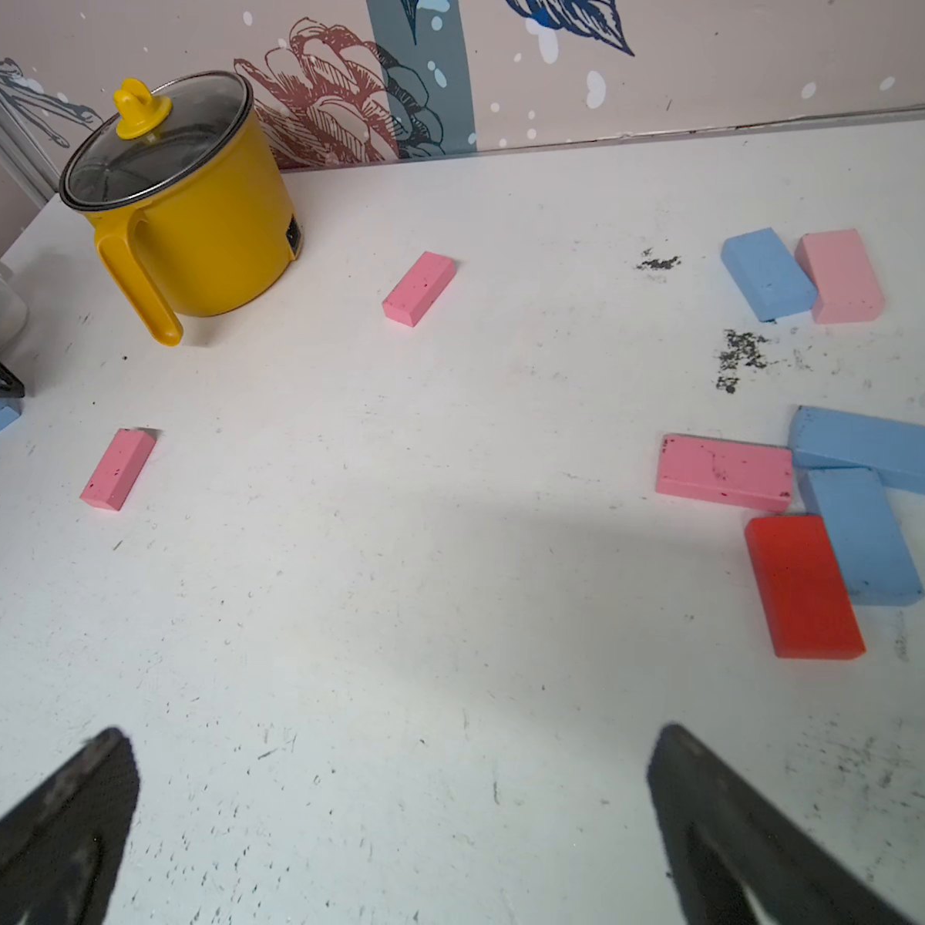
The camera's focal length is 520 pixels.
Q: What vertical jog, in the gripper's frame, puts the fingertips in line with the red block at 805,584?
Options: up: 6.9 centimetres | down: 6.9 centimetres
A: down: 6.9 centimetres
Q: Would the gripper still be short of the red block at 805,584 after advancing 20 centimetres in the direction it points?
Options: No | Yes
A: No
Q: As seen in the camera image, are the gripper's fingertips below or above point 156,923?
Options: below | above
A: above
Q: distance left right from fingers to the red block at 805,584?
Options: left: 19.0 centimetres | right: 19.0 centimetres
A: right: 19.0 centimetres
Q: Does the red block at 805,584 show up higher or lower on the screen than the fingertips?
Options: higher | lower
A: higher
